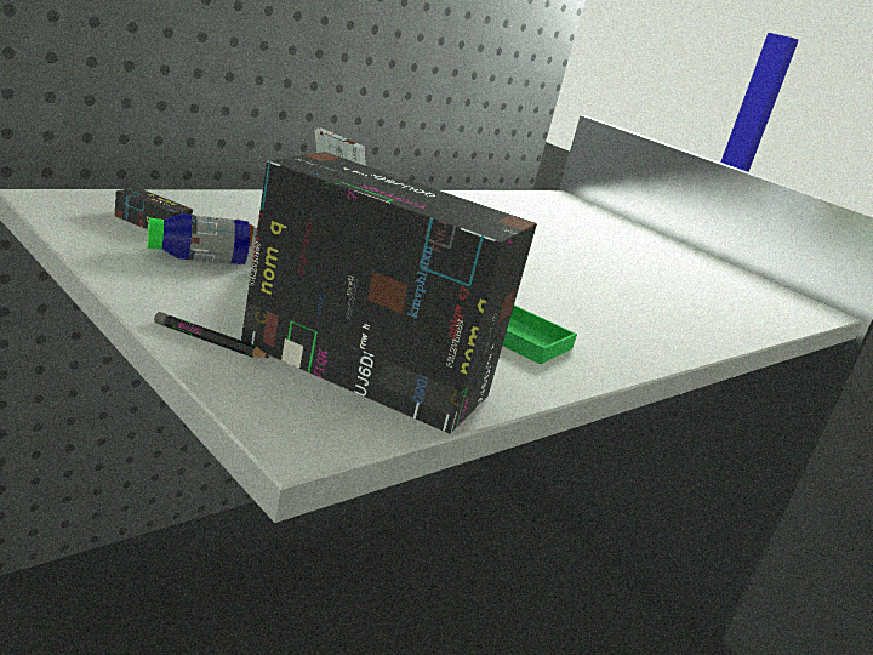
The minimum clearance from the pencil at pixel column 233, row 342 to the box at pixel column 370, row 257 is 0.7 cm.
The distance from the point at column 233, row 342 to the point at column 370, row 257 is 14.3 cm.
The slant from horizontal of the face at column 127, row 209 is 90°.
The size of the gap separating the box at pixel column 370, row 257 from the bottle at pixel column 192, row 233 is 10.9 cm.
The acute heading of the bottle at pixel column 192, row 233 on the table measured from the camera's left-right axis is 20°.
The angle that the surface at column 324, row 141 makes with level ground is 73°.
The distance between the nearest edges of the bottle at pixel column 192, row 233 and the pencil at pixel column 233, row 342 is 13.2 cm.
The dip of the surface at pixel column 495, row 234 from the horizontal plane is 2°.
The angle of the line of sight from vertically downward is 67°.
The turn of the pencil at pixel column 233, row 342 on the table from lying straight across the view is 17°.
